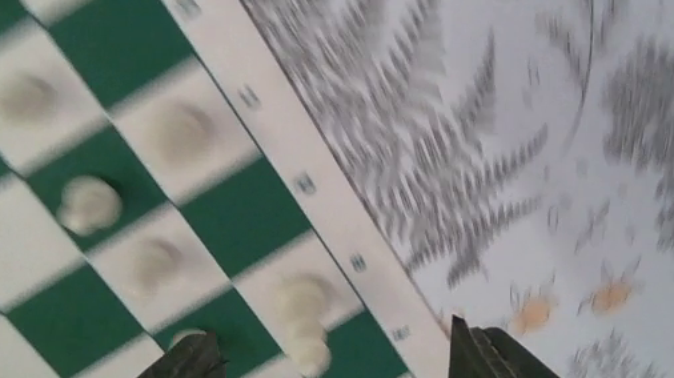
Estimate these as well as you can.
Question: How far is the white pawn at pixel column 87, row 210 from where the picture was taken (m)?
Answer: 0.193

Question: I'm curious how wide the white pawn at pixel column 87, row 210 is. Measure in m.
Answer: 0.020

